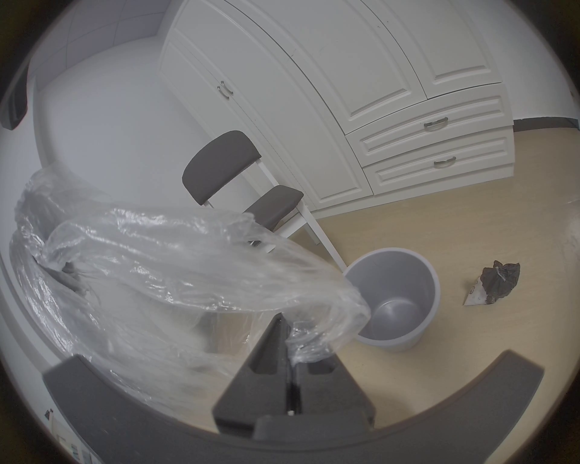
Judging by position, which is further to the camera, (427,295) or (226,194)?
(226,194)

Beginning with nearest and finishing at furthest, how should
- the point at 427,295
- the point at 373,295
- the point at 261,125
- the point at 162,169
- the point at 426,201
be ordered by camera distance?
the point at 427,295 < the point at 373,295 < the point at 426,201 < the point at 261,125 < the point at 162,169

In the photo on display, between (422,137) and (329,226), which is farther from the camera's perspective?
(329,226)

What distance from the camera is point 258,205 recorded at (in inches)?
24.64

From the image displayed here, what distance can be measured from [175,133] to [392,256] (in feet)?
4.840

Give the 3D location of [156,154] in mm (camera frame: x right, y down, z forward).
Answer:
(-985, -567, 849)

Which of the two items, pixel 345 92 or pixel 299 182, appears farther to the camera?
pixel 299 182

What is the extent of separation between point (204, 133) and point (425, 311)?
1.563 meters

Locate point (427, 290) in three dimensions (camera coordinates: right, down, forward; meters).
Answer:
(0.304, 0.129, 0.267)

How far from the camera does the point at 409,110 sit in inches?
16.73

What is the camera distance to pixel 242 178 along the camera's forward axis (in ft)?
4.271

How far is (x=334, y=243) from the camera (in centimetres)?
86.2

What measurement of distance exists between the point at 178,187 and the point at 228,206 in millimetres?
423

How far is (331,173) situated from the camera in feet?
2.727

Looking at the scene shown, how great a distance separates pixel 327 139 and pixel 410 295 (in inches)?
29.27

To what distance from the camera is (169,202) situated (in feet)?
3.145

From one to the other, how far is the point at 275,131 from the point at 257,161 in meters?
0.238

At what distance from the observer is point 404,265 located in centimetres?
33.1

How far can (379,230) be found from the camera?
28.17 inches

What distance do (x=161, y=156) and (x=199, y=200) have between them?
678 mm

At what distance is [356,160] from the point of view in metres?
0.710

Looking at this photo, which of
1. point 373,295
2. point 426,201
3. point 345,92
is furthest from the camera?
point 426,201

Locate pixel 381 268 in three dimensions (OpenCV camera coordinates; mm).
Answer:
(247, 96, 381)
